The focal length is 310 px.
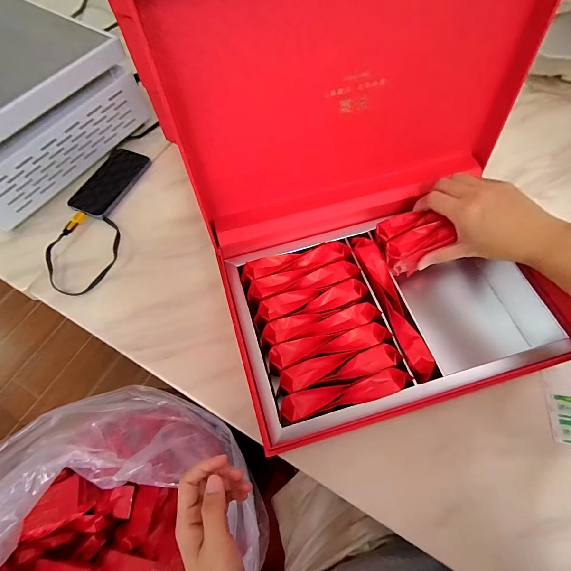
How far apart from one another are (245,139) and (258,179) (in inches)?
1.85

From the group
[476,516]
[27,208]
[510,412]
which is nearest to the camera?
[476,516]

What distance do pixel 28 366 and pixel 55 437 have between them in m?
1.015

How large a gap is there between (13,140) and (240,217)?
1.170 feet

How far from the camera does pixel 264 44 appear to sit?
1.046 ft

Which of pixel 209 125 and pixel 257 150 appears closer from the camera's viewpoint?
pixel 209 125

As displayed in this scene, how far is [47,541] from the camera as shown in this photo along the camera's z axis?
44.4cm

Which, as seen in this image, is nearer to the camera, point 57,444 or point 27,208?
point 57,444

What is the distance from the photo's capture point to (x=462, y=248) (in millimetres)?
365

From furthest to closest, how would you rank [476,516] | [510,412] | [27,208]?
[27,208], [510,412], [476,516]

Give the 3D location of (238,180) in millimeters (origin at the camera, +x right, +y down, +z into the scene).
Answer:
(-57, -121, 374)

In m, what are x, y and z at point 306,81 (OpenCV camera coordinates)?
(0.021, -0.220, 0.362)

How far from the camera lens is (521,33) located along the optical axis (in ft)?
1.095

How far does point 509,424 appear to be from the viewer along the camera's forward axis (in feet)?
1.162

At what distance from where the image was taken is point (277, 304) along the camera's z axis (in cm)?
35.4

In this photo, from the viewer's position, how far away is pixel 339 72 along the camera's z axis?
0.365 m

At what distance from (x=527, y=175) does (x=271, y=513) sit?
0.717 meters

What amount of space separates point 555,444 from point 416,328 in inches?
7.73

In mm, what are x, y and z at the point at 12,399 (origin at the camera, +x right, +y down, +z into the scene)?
(-973, 411, 1038)

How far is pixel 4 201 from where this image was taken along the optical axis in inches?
17.99

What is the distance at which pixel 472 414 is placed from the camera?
1.195 ft

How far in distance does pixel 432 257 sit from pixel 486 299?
0.122 metres
